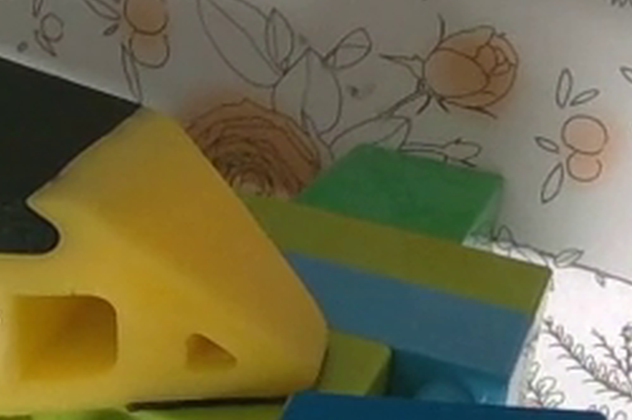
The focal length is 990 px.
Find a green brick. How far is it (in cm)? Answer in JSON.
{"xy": [418, 196], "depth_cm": 18.6}
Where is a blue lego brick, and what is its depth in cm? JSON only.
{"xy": [458, 347], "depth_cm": 13.4}
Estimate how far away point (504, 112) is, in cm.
19.9
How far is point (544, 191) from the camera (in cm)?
20.1
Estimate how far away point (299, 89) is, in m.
0.21
